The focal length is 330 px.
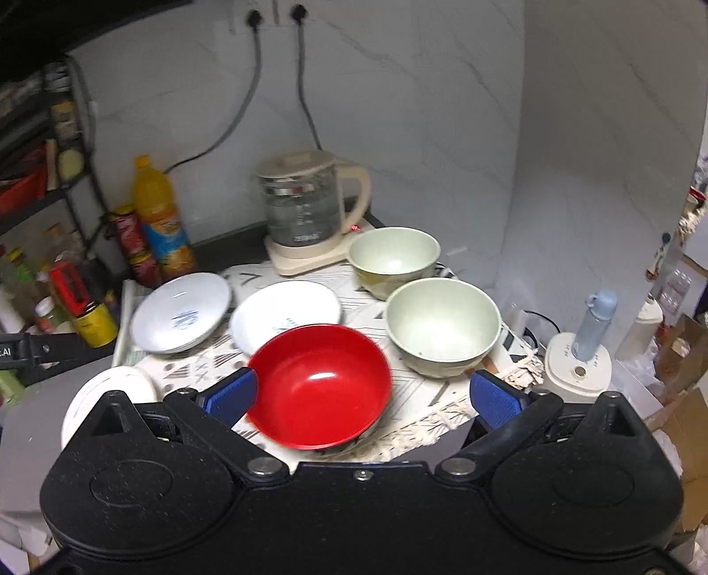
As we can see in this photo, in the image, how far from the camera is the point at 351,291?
57.5cm

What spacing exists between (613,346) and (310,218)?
0.975 m

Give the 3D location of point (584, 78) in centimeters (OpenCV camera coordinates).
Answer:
(60.0, -57.9, 59.9)

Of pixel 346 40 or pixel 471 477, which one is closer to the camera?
pixel 471 477

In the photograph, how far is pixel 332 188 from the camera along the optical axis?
1.917ft

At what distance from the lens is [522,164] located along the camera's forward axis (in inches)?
37.50

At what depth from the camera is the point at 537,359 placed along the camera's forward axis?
44.9 cm

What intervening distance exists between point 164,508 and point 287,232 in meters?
0.580

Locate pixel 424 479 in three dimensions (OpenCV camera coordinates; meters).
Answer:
(0.011, 0.035, 0.053)

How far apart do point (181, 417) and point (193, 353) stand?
476 millimetres

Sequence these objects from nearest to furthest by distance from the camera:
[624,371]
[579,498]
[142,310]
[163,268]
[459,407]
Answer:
[579,498] → [459,407] → [142,310] → [163,268] → [624,371]

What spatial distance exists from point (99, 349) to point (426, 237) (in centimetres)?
64.8

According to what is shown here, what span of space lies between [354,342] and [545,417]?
1.096 ft

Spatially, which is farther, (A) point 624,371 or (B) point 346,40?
(A) point 624,371

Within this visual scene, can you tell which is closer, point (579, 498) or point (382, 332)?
point (579, 498)

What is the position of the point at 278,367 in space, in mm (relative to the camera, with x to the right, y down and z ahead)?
(-107, 96, 398)

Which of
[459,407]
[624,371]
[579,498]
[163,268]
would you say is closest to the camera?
[579,498]

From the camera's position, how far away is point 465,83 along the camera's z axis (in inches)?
28.75

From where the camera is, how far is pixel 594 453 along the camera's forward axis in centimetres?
5.0

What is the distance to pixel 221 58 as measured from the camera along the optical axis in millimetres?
475

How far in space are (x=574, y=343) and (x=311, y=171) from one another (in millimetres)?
752

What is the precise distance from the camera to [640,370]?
0.802m

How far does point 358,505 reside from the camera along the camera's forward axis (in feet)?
0.154
